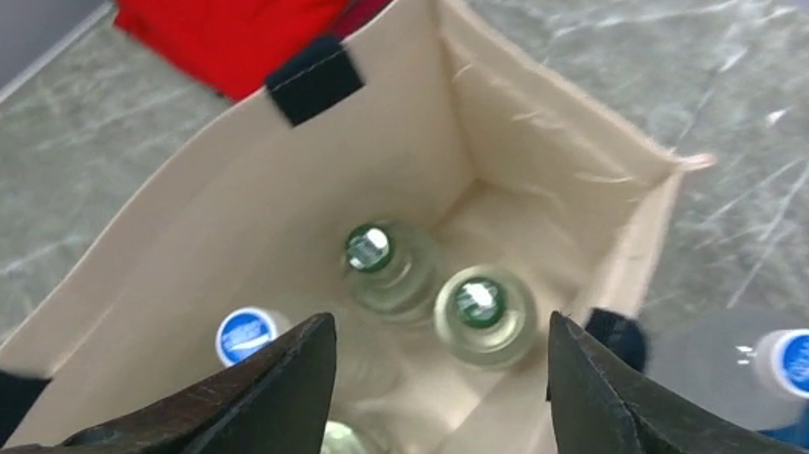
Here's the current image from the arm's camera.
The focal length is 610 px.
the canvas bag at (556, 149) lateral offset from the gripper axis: 2 in to the right
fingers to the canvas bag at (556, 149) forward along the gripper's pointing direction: 5 in
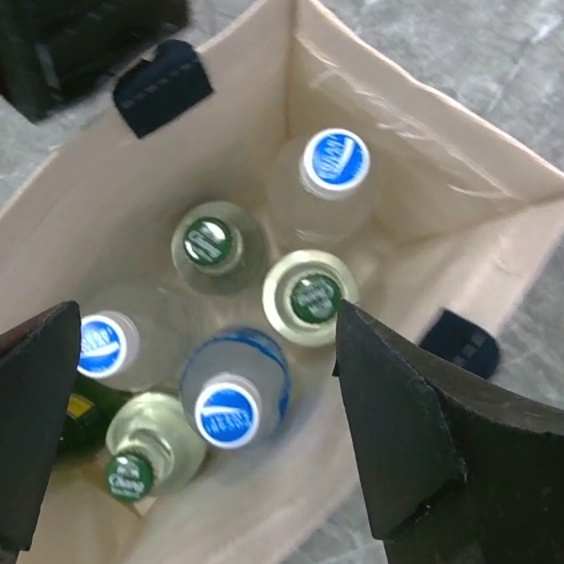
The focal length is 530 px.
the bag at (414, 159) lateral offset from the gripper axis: 3 in to the right
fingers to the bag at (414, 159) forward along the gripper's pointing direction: 4 in
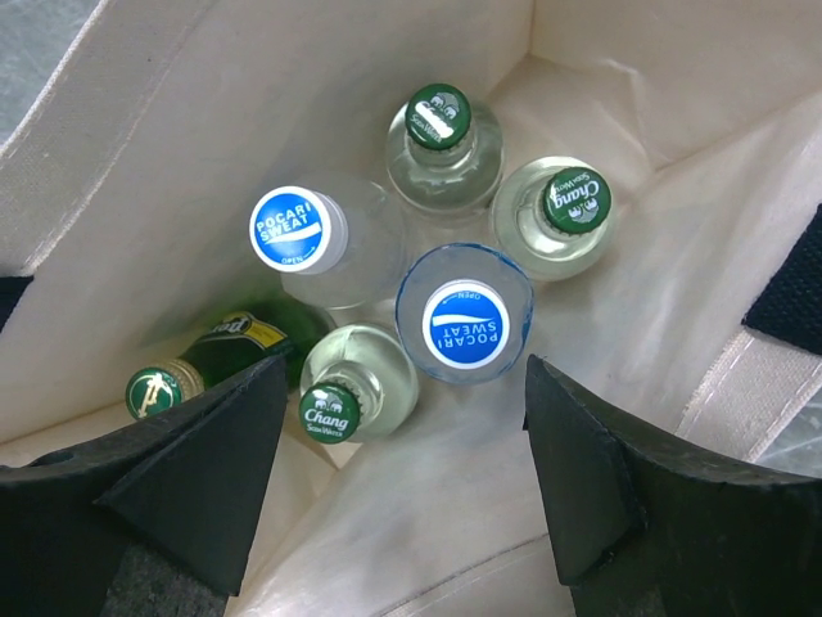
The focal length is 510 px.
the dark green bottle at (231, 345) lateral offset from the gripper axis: 4 in to the left
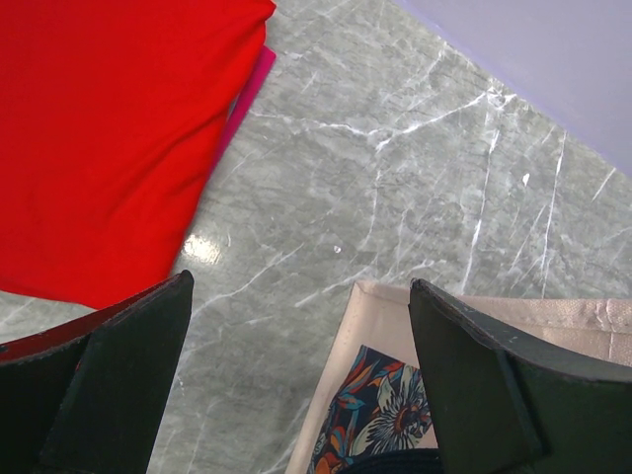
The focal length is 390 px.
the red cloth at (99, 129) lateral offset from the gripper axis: 6 in to the left
